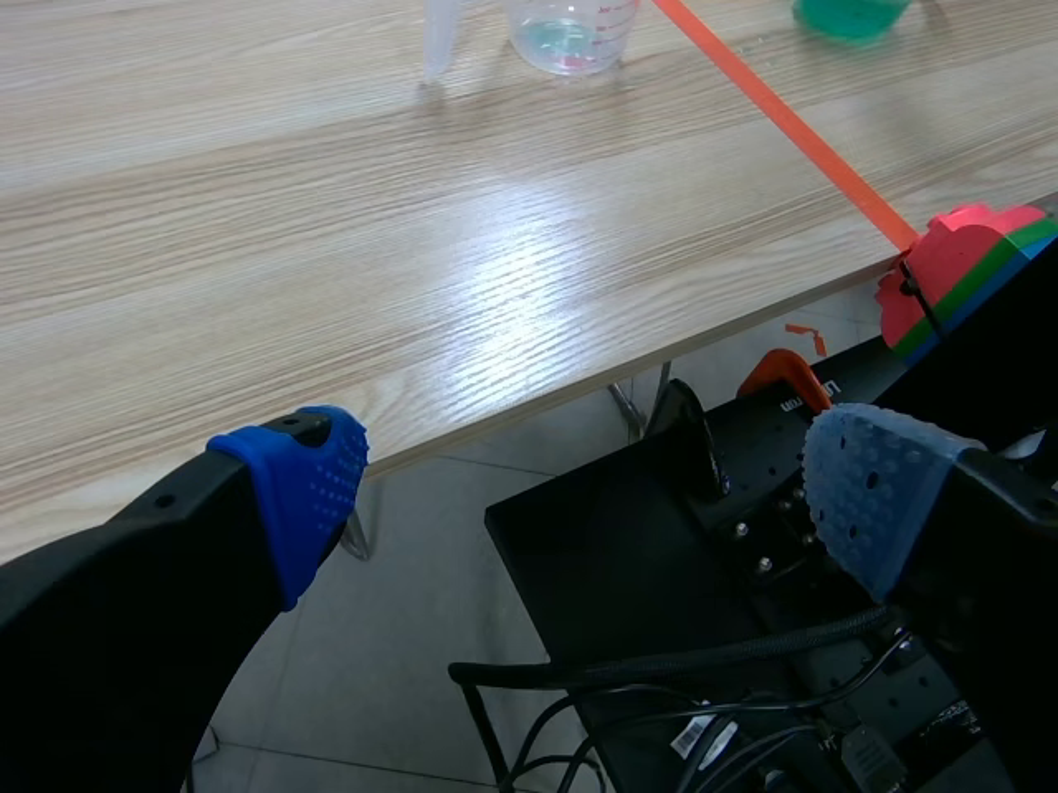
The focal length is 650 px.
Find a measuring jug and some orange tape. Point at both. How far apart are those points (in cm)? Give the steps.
Measuring jug: pixel (567, 37), depth ≈ 37.7 cm
Orange tape: pixel (805, 139), depth ≈ 39.5 cm
Offset across the image ≈ 15.6 cm
Depth offset = 39.5 − 37.7 = 1.8 cm
Total distance = √(offset across the image² + depth offset²) = √(15.6² + 1.8²) = 15.7 cm
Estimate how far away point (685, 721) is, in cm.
42.0
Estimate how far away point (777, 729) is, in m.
0.407
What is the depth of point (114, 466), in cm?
25.0
